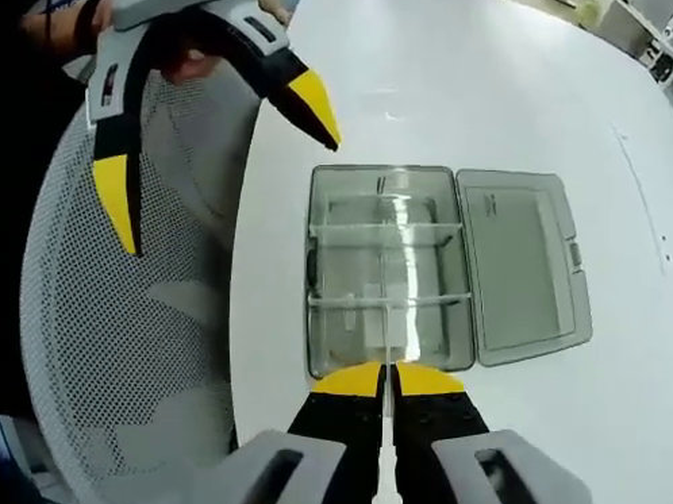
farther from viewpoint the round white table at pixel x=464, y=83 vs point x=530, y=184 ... The round white table at pixel x=464, y=83.
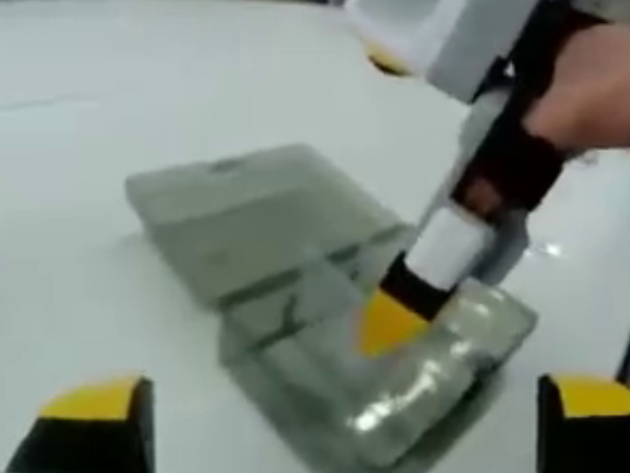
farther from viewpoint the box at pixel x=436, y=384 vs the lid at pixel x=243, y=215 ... The lid.
